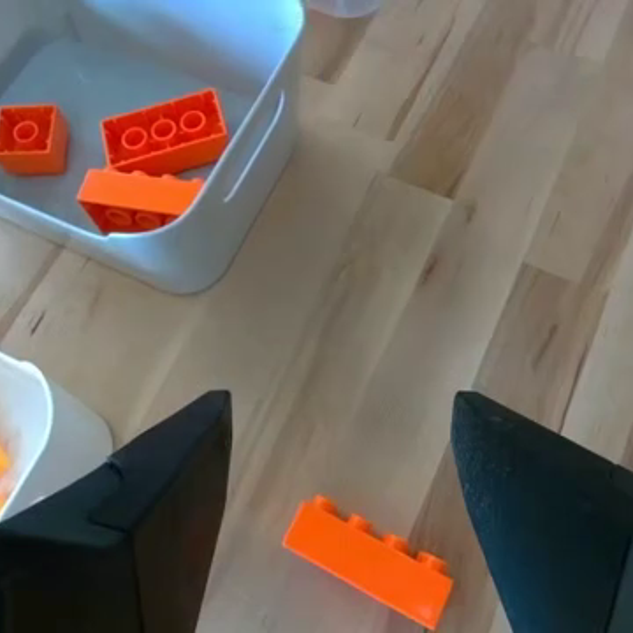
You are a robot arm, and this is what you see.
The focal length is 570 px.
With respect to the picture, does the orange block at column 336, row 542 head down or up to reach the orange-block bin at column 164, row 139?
up
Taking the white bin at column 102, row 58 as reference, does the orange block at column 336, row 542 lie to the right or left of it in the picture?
right
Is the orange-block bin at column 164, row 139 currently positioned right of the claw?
nope
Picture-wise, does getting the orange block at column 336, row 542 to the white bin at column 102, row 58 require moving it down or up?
up
